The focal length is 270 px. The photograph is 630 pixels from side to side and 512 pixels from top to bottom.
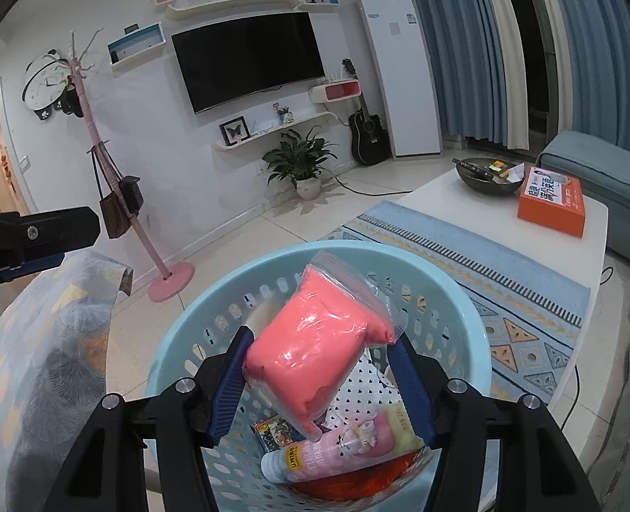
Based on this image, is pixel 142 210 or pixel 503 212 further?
pixel 142 210

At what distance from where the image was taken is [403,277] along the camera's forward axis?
23.5cm

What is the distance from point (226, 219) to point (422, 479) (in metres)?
2.01

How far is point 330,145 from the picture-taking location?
220.0cm

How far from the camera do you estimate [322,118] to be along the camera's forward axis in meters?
2.06

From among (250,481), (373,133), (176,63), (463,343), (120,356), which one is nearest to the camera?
(463,343)

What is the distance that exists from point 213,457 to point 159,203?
1.81 meters

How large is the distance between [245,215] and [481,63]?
2395 mm

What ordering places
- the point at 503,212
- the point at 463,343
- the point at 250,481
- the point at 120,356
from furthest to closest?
1. the point at 120,356
2. the point at 503,212
3. the point at 250,481
4. the point at 463,343

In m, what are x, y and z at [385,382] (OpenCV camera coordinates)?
(0.072, 0.129, 0.251)

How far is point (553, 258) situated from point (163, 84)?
211.1 cm

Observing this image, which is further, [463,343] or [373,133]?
[373,133]

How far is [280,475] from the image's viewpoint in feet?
0.68

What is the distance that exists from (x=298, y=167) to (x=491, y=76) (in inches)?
72.79

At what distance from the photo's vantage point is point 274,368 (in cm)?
9.0

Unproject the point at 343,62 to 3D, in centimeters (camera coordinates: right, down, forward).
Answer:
(23.6, -172.4, 194.8)

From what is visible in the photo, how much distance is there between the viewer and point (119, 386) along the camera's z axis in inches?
38.91

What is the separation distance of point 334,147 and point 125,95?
5.690ft

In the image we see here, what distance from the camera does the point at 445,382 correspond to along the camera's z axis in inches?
2.77

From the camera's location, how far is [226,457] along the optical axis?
19.5 centimetres

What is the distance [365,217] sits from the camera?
2.701 feet

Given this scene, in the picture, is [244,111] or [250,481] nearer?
[250,481]

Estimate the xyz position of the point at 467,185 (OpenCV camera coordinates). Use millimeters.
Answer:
(538, -256, 834)
